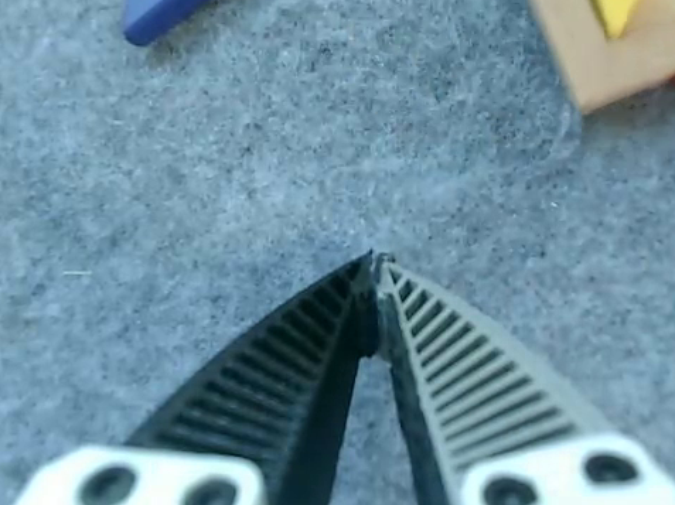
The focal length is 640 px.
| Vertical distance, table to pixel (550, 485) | 5.6cm. |
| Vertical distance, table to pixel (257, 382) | 4.2cm. |
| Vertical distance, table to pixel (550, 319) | 0.0cm. |
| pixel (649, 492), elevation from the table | 5.5cm. |
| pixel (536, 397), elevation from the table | 4.1cm. |
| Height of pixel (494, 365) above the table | 3.5cm. |
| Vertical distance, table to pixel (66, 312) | 0.0cm. |
